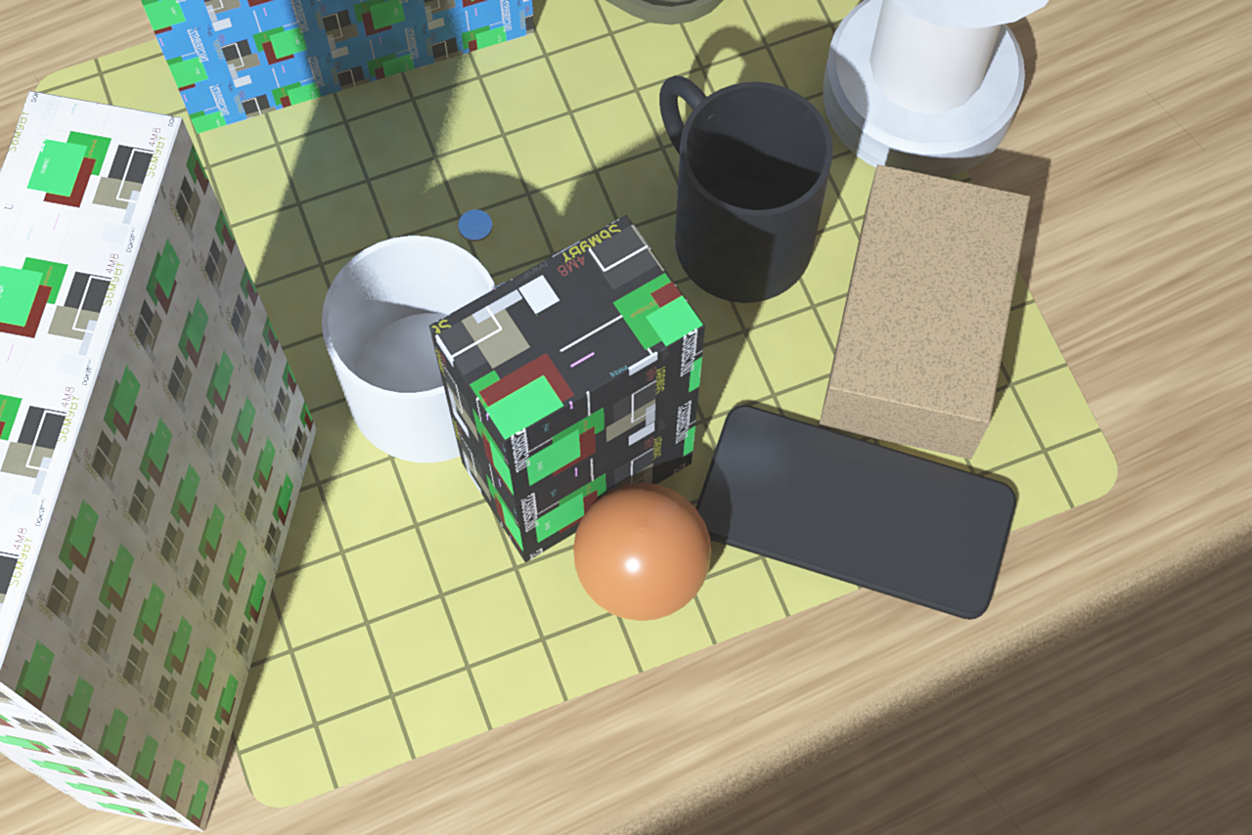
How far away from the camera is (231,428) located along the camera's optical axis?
802 millimetres

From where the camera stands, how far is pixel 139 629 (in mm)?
726

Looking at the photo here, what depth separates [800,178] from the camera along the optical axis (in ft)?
3.194

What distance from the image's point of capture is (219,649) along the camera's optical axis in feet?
2.787

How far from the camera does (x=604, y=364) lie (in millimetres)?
782

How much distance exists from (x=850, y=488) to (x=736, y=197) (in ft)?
0.578

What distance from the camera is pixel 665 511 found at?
2.871 feet

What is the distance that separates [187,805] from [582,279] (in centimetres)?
30.1

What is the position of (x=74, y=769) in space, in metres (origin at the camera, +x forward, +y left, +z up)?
(0.760, 0.226, -0.144)

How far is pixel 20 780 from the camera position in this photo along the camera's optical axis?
892 millimetres

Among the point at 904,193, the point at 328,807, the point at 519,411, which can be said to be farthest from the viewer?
the point at 904,193

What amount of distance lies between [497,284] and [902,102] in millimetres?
235

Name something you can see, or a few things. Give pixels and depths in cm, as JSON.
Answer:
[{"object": "box", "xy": [132, 461], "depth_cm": 68.2}, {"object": "coin", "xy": [474, 225], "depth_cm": 99.8}]

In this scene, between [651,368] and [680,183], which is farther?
[680,183]

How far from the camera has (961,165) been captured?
1.000 metres

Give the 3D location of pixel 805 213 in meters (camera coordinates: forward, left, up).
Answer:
(0.908, -0.088, 0.100)

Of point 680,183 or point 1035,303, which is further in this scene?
point 1035,303

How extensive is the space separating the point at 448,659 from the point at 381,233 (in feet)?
0.782
